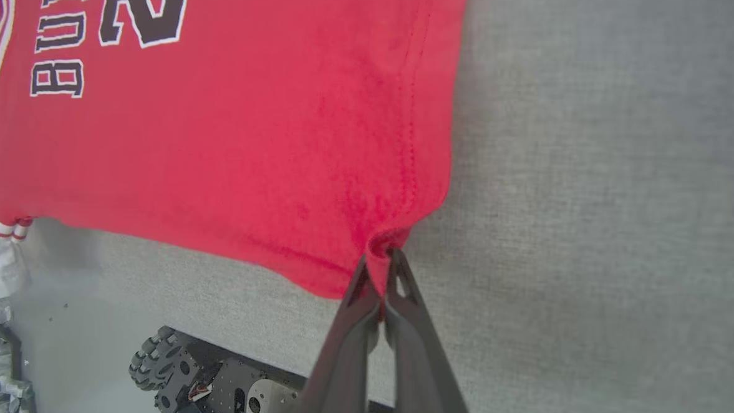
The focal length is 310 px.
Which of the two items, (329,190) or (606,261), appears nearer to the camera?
(606,261)

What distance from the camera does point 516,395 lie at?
0.112m

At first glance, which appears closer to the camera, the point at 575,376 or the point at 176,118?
the point at 575,376

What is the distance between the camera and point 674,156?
0.283ft

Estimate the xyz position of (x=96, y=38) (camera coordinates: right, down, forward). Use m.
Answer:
(-0.166, -0.103, 0.185)

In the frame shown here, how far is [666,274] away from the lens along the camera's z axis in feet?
0.297

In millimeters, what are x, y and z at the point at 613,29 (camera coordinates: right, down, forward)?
(75, -54, 88)

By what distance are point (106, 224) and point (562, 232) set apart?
244 mm

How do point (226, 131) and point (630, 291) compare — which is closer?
point (630, 291)

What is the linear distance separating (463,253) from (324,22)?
0.109 m

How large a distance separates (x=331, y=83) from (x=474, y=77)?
5.5 cm

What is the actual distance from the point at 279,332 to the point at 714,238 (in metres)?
0.176

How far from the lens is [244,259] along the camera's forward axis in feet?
0.507

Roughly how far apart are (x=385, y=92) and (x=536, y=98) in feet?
0.170

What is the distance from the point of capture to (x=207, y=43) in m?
0.152

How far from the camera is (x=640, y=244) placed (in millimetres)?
93

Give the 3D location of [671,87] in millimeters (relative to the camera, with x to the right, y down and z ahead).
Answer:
(90, -35, 84)

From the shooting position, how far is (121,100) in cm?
17.8

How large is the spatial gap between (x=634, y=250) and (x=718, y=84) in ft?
0.175

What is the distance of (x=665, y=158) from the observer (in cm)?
8.7

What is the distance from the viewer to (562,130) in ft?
0.327
